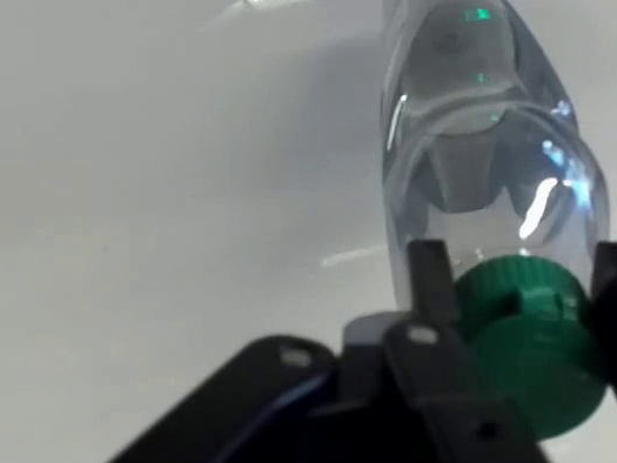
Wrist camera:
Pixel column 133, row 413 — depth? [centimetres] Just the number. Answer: 45.2
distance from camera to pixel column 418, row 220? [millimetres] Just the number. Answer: 185
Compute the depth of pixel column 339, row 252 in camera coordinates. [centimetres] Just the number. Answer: 42.3
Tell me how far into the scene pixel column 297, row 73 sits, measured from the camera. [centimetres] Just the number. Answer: 39.5
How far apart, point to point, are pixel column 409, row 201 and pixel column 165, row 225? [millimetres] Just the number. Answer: 248
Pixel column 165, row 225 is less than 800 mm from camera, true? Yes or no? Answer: yes
